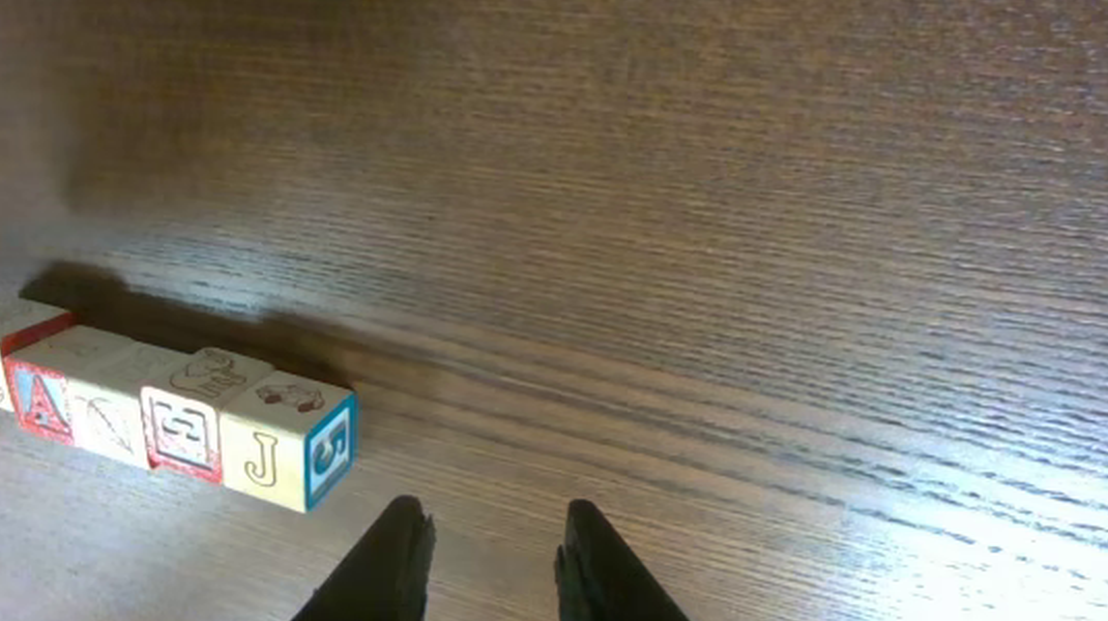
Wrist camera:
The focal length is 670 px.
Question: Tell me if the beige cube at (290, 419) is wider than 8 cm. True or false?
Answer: false

